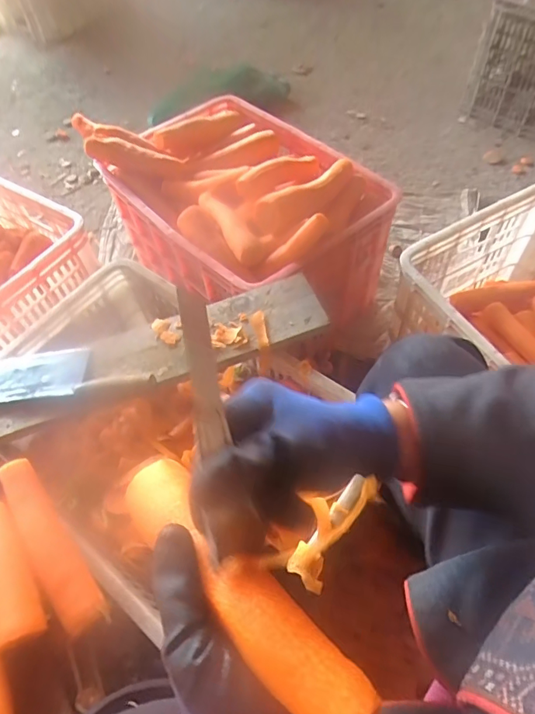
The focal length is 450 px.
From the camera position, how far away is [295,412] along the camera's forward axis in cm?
28.7

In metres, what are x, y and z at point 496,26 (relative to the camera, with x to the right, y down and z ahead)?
(0.609, -0.877, 1.202)

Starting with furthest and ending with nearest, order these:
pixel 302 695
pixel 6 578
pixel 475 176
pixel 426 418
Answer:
pixel 475 176 → pixel 6 578 → pixel 426 418 → pixel 302 695

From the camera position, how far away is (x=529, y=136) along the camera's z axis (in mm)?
1285

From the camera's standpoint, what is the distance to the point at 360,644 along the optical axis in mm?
633

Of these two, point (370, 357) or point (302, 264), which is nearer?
point (302, 264)

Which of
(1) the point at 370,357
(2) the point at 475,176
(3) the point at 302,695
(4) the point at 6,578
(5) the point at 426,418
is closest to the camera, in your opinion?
(3) the point at 302,695

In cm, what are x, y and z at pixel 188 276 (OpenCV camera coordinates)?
(-14.8, -15.2, 84.9)

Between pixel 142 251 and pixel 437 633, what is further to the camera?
pixel 142 251

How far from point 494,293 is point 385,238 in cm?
23.6

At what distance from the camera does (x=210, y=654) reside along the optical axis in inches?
9.07

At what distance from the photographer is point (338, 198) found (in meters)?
0.785

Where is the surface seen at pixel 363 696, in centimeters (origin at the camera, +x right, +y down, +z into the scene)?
(4.5, 15.9, 21.3)

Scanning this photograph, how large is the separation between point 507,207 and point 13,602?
859mm

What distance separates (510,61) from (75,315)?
1342 millimetres

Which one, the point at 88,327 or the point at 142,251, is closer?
the point at 88,327

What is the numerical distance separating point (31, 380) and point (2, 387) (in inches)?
1.49

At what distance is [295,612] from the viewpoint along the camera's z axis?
24.1 centimetres

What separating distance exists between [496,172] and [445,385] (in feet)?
3.868

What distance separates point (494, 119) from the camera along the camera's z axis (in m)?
1.343

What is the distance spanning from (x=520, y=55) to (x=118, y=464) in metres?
1.396

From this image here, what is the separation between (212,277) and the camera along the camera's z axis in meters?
0.733

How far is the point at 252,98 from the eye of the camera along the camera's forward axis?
1.723 m
